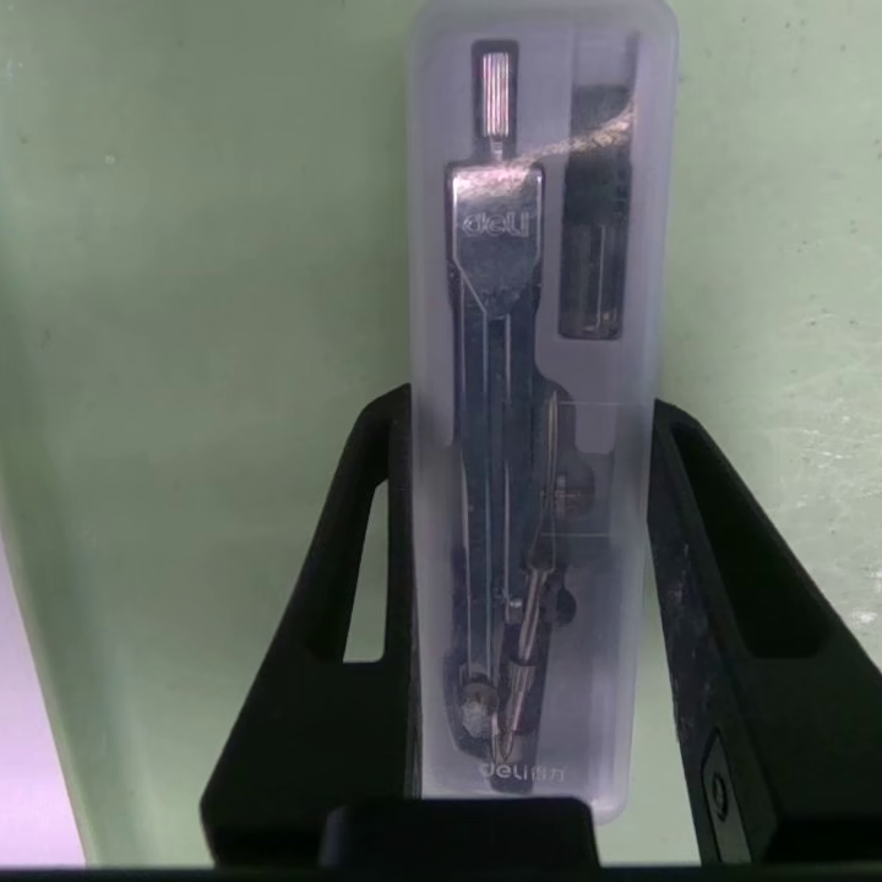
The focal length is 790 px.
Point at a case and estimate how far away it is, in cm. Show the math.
Location: (542, 77)
Edges: (413, 410), (652, 410)
Apparent size = 652 - 413 = 239 px
Actual size ≈ 4.1 cm
Depth = focal length · actual size / apparent size = 790 · 4.1 / 239 = 13.6 cm
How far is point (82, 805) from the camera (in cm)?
16.0
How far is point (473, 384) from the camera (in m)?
0.14
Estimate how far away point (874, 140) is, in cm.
11.0
